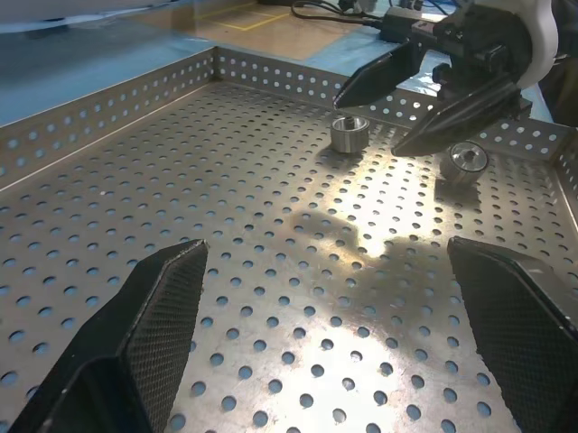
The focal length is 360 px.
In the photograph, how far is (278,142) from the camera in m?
0.337

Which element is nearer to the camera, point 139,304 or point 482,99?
point 139,304

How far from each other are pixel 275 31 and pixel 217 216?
560 millimetres

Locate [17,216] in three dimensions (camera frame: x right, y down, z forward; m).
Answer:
(-0.178, -0.003, 0.228)

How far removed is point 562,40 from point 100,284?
0.298 m

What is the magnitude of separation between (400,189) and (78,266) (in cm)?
23.7

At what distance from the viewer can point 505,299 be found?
0.253 feet

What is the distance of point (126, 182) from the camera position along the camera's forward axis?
266mm

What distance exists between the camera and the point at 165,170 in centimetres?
28.4

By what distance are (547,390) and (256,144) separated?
294mm

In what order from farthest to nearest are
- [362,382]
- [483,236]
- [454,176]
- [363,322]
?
[454,176]
[483,236]
[363,322]
[362,382]

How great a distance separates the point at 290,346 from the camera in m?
0.175

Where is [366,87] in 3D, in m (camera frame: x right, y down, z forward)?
(0.054, -0.096, 0.255)

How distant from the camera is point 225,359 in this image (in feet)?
0.546

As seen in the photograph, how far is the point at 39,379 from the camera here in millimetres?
152

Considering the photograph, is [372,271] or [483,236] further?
[483,236]

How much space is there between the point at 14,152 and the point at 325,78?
0.300 m

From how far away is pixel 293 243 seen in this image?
0.767 feet

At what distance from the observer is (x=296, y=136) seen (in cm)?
35.0

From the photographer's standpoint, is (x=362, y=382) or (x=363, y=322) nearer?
(x=362, y=382)

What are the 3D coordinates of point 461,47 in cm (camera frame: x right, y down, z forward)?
(10.7, -10.9, 22.1)

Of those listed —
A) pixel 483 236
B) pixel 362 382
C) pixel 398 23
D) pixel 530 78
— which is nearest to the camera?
pixel 362 382

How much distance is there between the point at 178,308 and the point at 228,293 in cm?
11.8
